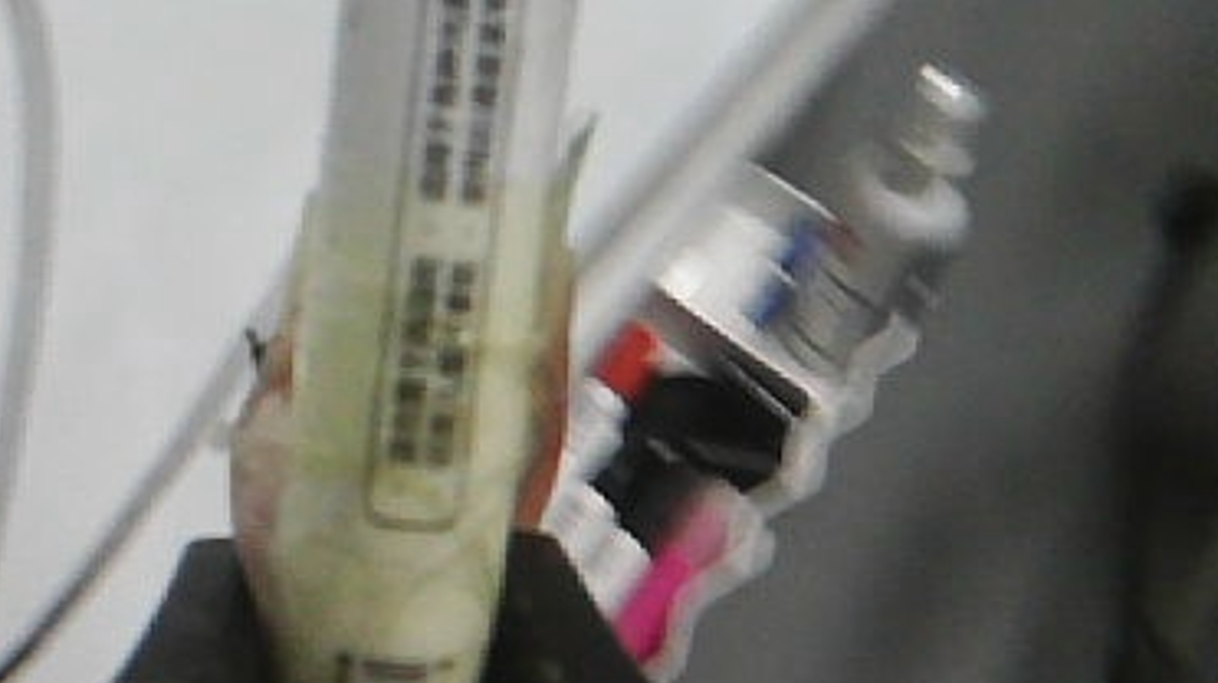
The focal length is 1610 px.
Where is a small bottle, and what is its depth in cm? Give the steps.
Location: (904, 218)
Opposite edges: (837, 201), (954, 252)
Size in pixels = sqrt((954 - 837)**2 + (252 - 201)**2) = 128 px
Real size ~ 4.4 cm
Depth = focal length * real size / size in pixels = 1610 * 4.4 / 128 = 55.3 cm
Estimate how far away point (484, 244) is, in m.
0.088
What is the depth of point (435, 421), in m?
0.089
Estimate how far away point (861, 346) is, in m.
0.617
